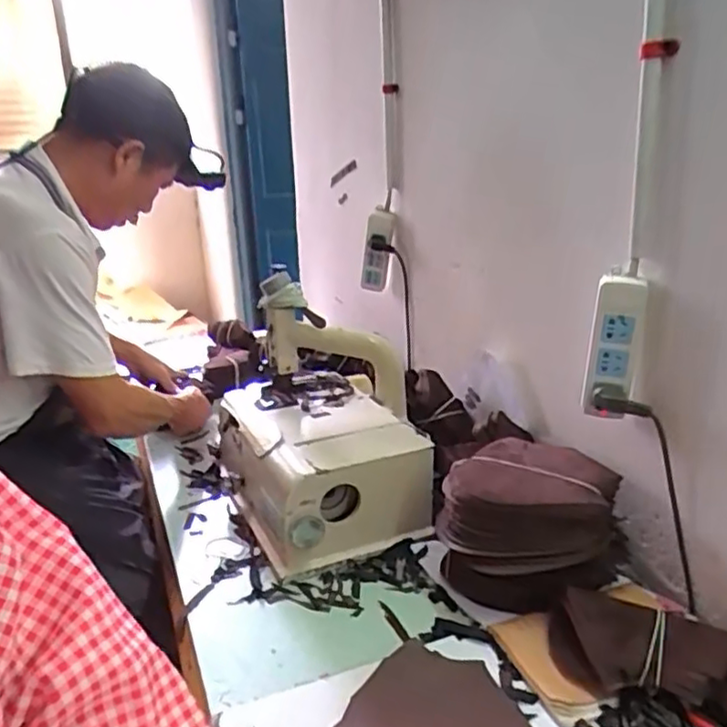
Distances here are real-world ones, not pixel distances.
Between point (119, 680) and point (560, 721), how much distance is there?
48.1 centimetres

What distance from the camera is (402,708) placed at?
64.7cm

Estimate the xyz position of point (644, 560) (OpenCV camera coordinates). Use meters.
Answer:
(0.355, 0.249, 0.824)

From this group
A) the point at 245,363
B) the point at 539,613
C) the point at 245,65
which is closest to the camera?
the point at 539,613

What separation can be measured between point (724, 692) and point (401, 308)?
2.907ft

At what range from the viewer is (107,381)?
0.885m

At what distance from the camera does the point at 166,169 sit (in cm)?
99.6

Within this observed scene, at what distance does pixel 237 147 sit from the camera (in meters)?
2.681

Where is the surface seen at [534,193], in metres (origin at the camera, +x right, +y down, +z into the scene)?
(0.266, -0.264, 1.012)

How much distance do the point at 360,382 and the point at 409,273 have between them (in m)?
0.265

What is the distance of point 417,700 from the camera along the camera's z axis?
2.146ft

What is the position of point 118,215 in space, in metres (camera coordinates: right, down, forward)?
(-0.361, -0.218, 0.960)

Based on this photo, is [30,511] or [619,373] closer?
[30,511]

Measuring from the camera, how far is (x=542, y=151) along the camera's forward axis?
858 mm

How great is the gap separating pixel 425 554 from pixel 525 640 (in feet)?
0.651

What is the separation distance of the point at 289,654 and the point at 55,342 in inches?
18.95

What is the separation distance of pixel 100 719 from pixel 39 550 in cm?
9.2

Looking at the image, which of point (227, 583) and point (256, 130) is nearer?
point (227, 583)

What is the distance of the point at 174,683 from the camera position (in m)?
0.363

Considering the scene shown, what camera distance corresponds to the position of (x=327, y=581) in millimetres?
843

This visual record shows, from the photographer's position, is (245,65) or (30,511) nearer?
(30,511)

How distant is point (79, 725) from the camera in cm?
32.1

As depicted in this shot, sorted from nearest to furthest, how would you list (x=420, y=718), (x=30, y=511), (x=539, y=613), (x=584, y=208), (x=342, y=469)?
(x=30, y=511) < (x=420, y=718) < (x=539, y=613) < (x=342, y=469) < (x=584, y=208)
